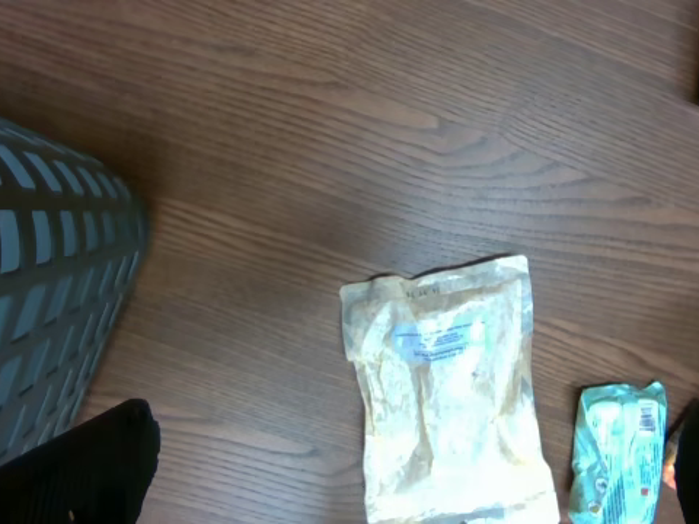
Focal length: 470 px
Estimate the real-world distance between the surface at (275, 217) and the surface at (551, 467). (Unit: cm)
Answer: 31.5 cm
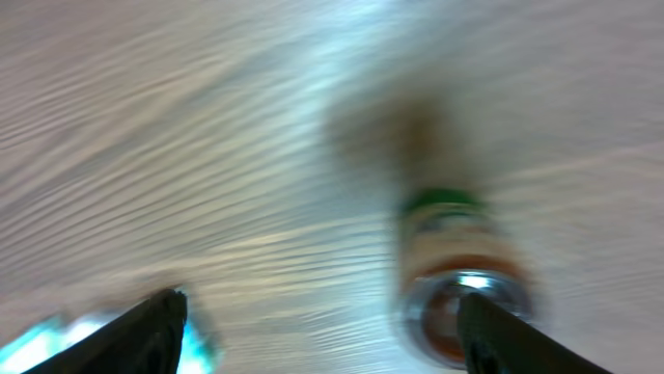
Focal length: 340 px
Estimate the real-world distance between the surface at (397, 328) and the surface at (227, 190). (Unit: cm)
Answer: 16.7 cm
